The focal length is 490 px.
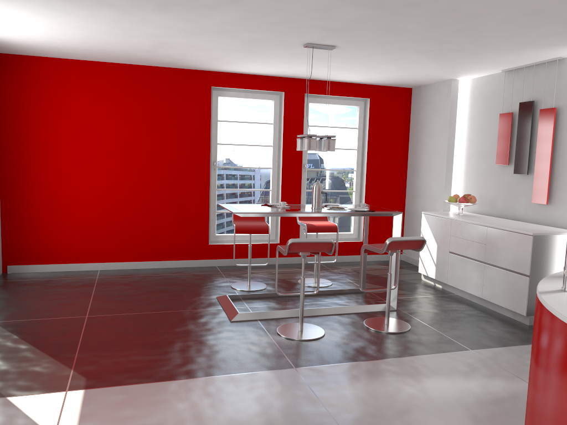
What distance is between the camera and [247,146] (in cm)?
679

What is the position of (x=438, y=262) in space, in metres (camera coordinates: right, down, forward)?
(1.86, 0.60, 5.90)

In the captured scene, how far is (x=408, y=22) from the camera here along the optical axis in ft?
12.9

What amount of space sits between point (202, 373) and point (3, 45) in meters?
4.25

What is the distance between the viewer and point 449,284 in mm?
5700

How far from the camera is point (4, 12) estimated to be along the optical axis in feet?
13.2

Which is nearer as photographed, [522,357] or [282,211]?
[522,357]

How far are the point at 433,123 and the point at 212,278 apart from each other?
12.0 feet

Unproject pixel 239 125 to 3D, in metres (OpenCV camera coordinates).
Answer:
(-0.60, -1.19, 6.73)

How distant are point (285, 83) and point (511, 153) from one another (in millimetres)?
3009

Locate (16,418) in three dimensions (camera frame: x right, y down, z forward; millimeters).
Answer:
(-1484, 1145, 2733)

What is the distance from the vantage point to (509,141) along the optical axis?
5635 mm

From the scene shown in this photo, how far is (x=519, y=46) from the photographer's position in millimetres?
4592

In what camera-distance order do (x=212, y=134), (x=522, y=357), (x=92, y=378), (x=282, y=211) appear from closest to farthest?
(x=92, y=378)
(x=522, y=357)
(x=282, y=211)
(x=212, y=134)

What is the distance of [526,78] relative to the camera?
18.0 feet

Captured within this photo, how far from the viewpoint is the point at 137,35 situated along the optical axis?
4.65 metres

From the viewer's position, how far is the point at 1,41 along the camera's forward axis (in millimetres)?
5070

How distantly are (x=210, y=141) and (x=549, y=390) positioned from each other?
208 inches

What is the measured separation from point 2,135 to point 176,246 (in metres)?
2.45

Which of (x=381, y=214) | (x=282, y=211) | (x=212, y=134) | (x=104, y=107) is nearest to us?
(x=282, y=211)

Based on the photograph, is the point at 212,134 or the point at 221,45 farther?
the point at 212,134

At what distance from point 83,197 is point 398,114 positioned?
4.55 meters
